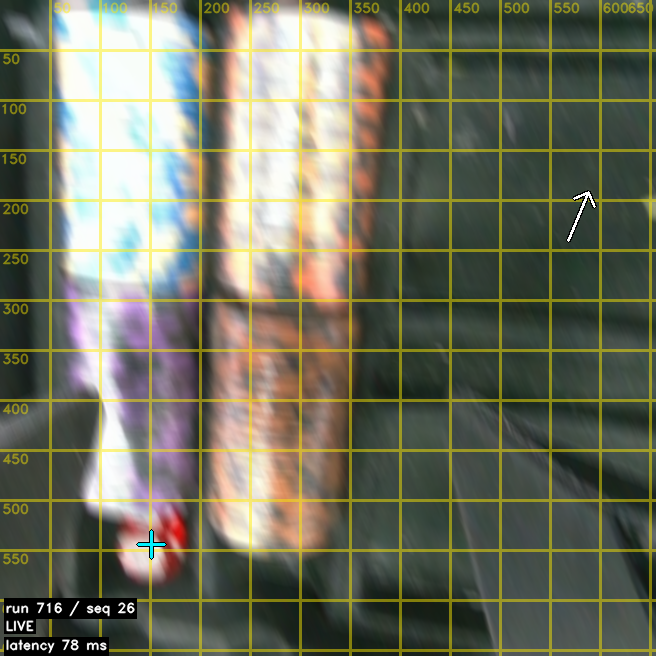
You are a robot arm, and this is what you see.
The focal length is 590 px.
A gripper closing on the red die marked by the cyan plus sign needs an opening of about 0.022 m.
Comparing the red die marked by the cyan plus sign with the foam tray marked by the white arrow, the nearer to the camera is the foam tray.
